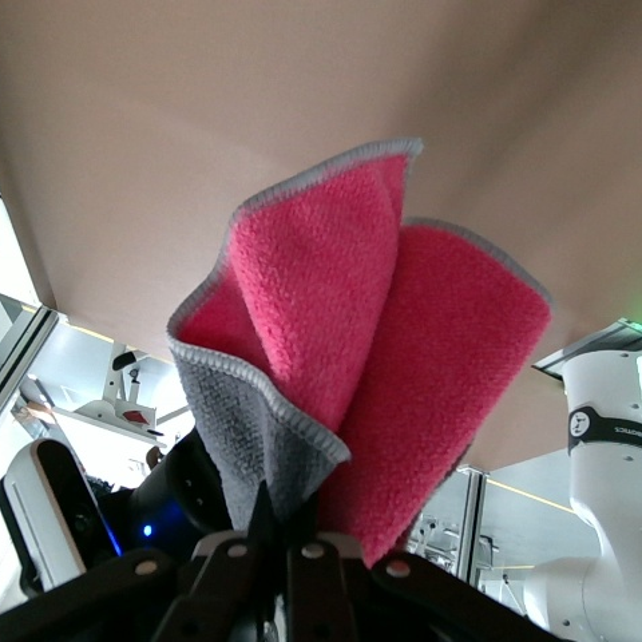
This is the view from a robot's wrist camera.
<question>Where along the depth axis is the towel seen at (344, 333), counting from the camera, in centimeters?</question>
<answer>16.3 centimeters.</answer>
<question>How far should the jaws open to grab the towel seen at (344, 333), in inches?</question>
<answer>4.0 inches.</answer>
